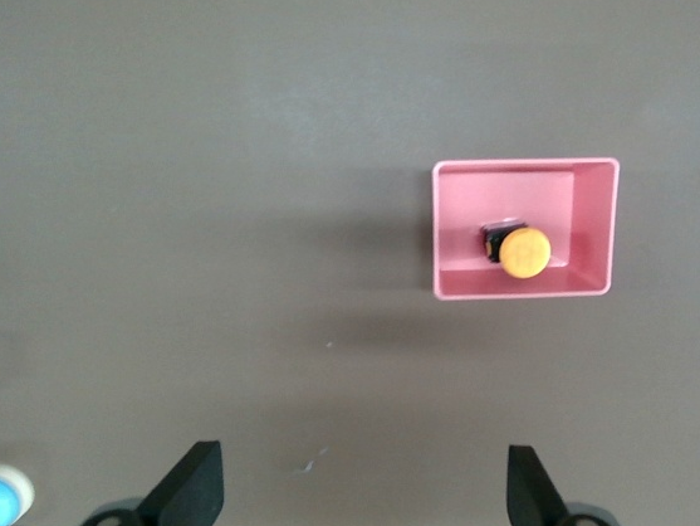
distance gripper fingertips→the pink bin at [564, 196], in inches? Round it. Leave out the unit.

14

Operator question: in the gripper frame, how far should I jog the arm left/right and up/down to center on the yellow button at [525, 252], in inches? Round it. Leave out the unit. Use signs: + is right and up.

+4, +2

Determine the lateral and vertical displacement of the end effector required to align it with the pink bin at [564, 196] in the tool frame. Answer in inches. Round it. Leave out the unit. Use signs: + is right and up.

+6, +4

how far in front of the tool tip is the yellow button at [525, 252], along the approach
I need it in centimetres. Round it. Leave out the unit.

22

